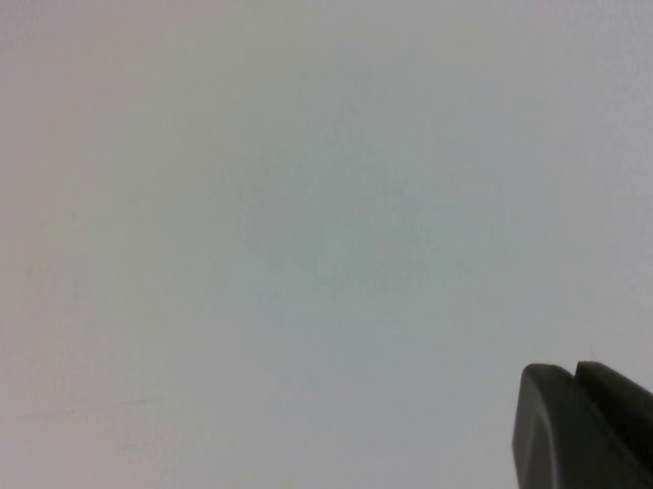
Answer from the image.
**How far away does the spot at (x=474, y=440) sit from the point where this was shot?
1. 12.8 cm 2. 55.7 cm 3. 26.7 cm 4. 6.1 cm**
2

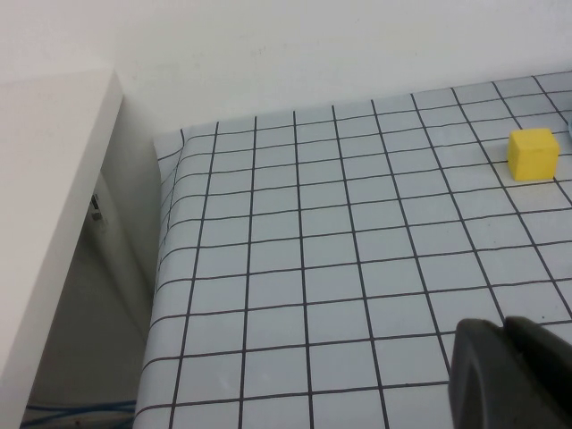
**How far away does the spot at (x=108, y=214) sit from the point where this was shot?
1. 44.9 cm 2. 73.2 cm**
2

